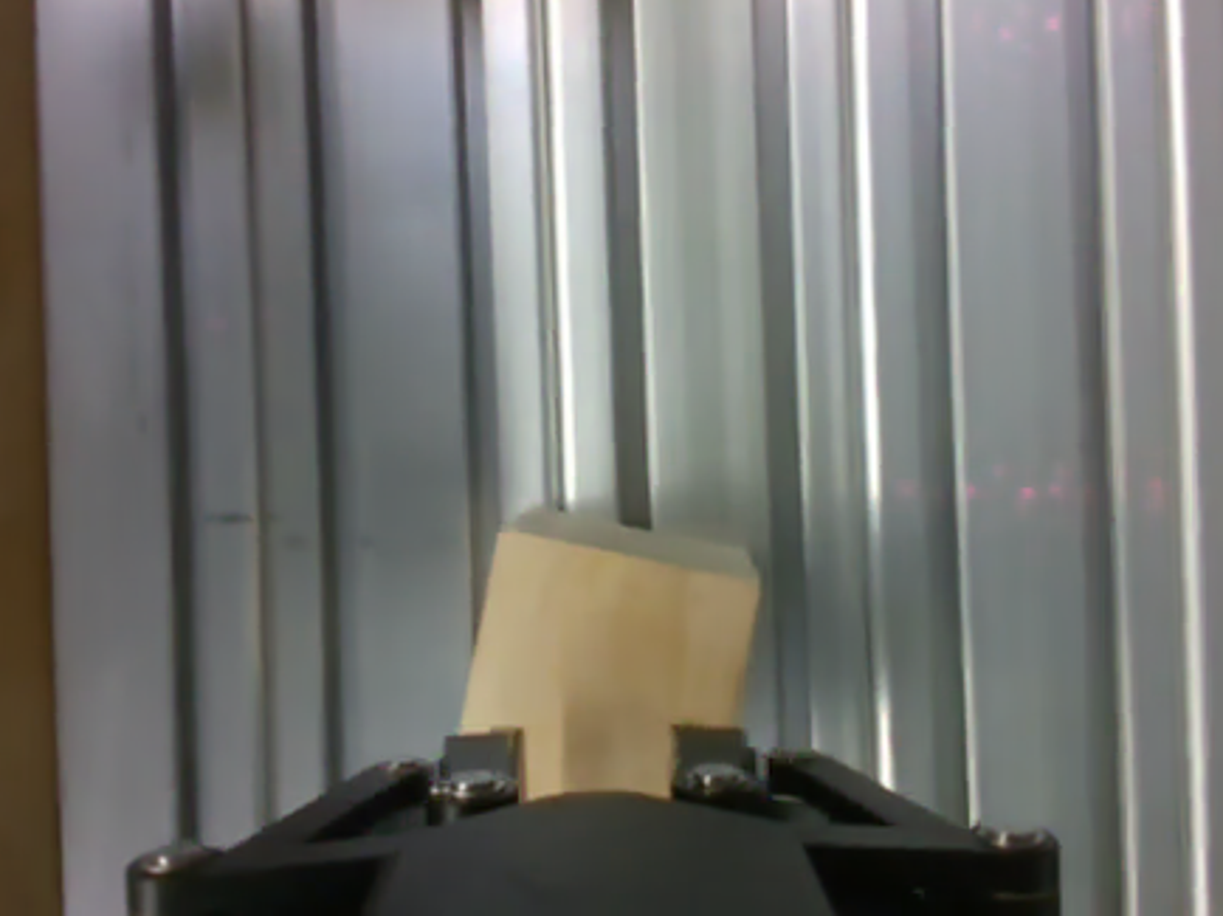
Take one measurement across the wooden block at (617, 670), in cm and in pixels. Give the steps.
Physical size ~ 5.8 cm
Endpoints: (477, 643), (742, 695)
Apparent size = sqrt((742 - 477)**2 + (695 - 643)**2) = 270 px
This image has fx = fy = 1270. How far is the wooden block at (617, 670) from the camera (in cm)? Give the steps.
Distance from the camera = focal length * physical size / apparent size = 1270 * 5.8 / 270 = 27.3 cm
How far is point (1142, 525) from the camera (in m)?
0.327
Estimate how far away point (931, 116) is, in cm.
32.9
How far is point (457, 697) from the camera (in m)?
0.336
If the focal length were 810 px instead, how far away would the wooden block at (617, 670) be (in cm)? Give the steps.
Distance from the camera = focal length * physical size / apparent size = 810 * 5.8 / 270 = 17.4 cm
